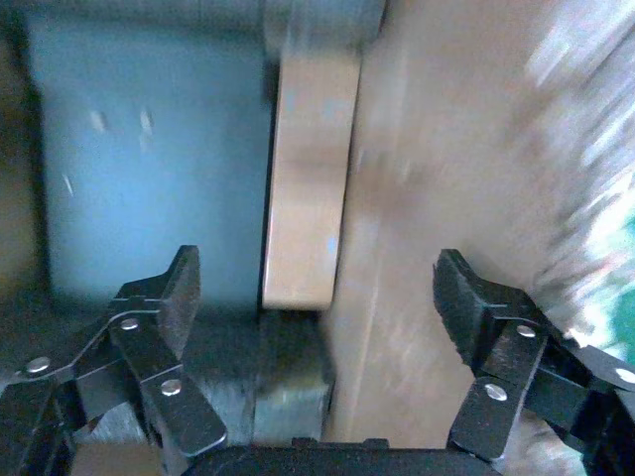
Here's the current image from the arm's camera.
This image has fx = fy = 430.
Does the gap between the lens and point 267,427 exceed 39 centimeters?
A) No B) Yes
A
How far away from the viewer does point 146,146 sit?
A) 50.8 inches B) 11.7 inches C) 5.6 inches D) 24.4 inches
B
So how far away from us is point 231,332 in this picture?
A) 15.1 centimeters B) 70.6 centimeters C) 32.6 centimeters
C
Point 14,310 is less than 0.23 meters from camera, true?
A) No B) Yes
A
